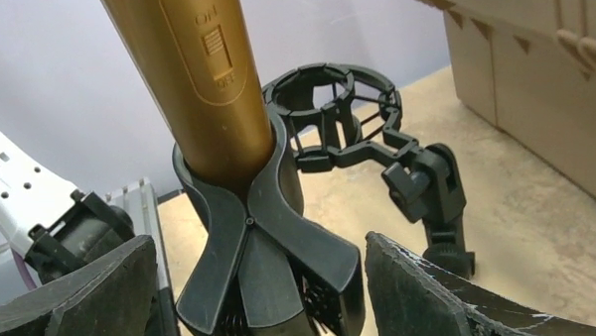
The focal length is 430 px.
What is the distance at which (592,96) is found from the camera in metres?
0.350

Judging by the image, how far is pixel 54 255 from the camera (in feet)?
1.062

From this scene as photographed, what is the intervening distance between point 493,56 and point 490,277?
239mm

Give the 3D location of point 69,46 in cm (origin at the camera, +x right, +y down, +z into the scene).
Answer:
(-31.8, -17.0, 58.0)

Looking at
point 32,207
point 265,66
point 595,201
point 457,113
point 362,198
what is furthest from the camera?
point 265,66

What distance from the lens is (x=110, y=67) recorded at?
0.608 metres

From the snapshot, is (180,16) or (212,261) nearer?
(180,16)

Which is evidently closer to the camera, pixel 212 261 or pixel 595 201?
pixel 212 261

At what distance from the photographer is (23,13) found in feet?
1.791

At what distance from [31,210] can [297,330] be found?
1.002 ft

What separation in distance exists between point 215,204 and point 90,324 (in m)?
0.063

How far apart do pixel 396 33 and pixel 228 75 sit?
26.40 inches

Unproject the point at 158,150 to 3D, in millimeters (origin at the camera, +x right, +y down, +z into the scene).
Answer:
(-225, -29, 680)

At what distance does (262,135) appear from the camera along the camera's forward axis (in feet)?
0.483

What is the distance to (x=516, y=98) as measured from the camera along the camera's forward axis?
18.42 inches

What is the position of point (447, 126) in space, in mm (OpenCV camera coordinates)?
(193, -54, 582)

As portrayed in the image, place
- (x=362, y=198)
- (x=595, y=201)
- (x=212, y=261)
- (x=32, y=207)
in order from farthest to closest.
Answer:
1. (x=362, y=198)
2. (x=595, y=201)
3. (x=32, y=207)
4. (x=212, y=261)

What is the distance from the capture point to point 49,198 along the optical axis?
346 millimetres

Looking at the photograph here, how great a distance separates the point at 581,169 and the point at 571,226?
5.2 cm

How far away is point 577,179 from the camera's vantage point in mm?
418

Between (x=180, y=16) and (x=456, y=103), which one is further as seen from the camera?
(x=456, y=103)

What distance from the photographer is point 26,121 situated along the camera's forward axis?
59.7 cm

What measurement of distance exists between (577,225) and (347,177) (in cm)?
24.5
